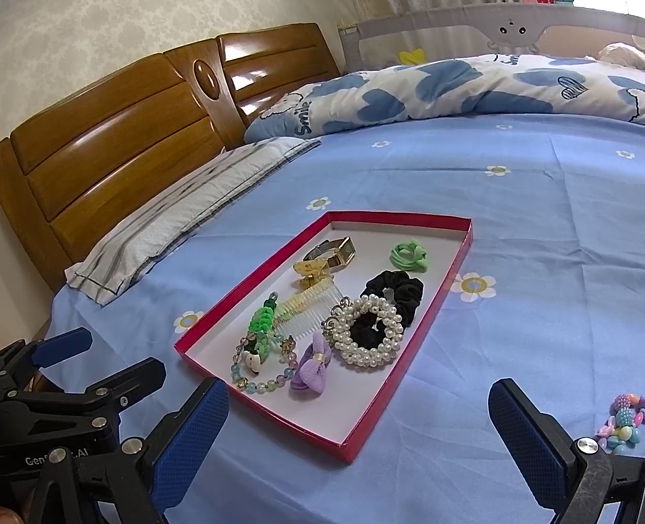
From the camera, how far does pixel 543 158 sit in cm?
45.9

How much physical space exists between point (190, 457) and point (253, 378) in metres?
0.190

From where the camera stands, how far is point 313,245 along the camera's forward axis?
0.436m

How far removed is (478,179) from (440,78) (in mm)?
560

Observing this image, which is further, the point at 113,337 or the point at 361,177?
the point at 361,177

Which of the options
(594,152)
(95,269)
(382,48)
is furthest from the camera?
(382,48)

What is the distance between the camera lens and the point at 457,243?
0.341m

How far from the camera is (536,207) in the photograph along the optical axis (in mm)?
347

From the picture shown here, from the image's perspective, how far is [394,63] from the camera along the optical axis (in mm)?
1498

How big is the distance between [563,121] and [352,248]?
0.722m

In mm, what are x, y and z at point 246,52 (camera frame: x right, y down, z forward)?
(-375, -965, 1173)

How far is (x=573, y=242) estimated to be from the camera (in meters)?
0.270

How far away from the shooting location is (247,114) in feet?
3.989

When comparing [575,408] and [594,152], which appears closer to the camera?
[575,408]

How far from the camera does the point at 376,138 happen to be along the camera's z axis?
2.651 feet

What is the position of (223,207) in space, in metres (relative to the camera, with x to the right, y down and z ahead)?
(-0.237, -0.133, 0.717)

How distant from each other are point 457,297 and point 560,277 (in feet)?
0.369

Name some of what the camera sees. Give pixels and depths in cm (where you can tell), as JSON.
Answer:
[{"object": "black scrunchie", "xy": [398, 291], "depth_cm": 27.0}, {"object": "purple bow", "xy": [312, 365], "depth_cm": 22.6}, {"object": "red-rimmed box lid", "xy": [358, 397], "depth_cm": 21.3}, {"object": "grey bed rail", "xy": [503, 29]}, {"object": "pearl scrunchie", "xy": [371, 329], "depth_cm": 24.3}]
